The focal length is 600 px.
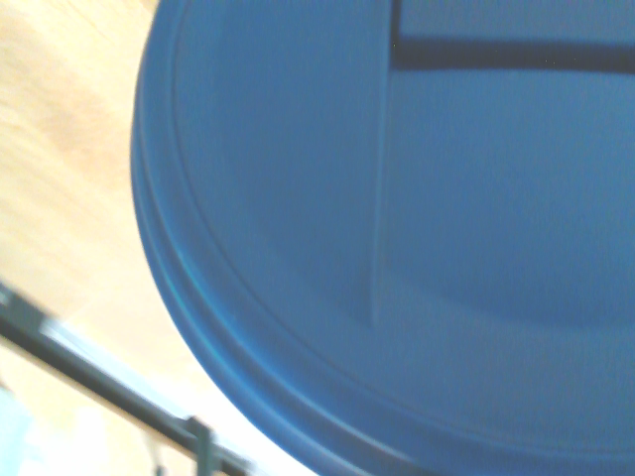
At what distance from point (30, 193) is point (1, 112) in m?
0.059

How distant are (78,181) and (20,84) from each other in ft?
0.237

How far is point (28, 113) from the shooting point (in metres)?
0.387

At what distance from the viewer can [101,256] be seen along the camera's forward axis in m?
0.451

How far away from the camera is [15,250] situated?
43.6 cm

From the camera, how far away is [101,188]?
42.2cm

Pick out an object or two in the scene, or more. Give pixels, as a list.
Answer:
- blue lid (397, 248)

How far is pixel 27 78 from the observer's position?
37.6cm

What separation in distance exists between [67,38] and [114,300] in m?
0.201

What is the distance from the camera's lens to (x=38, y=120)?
39.0 centimetres

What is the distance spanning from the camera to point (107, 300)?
0.472 m

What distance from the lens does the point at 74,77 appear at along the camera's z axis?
380 millimetres

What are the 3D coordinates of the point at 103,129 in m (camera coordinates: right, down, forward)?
(-0.142, -0.068, 0.400)

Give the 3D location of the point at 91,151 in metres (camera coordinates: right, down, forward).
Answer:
(-0.152, -0.054, 0.406)
